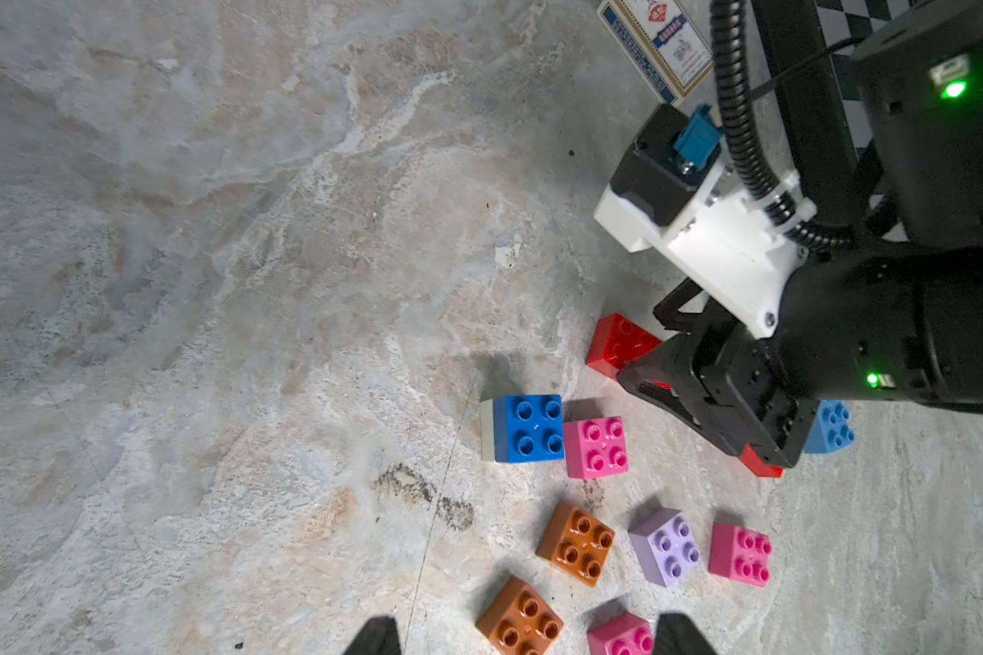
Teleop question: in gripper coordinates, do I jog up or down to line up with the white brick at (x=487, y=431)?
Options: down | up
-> down
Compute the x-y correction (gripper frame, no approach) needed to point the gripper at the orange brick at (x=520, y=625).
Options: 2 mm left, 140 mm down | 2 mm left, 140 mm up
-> 2 mm left, 140 mm down
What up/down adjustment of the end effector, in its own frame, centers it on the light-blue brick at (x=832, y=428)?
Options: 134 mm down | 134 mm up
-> 134 mm down
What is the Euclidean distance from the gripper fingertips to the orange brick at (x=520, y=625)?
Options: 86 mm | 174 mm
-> 174 mm
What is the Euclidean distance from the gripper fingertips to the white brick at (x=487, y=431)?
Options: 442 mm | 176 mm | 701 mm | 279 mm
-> 176 mm
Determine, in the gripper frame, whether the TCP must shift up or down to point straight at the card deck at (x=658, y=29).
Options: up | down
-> up
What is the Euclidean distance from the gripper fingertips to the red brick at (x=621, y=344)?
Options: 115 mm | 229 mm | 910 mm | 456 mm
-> 229 mm
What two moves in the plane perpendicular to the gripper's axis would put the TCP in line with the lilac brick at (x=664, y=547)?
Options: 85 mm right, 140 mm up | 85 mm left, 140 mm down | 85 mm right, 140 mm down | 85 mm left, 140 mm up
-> 85 mm right, 140 mm down
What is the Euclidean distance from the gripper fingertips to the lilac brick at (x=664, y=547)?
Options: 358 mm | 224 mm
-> 224 mm
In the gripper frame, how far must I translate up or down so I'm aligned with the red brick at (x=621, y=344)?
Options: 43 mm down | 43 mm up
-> 43 mm down
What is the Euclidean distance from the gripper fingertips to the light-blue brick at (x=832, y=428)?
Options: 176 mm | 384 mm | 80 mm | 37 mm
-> 384 mm
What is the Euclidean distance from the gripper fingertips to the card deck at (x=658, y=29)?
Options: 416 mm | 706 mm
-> 416 mm
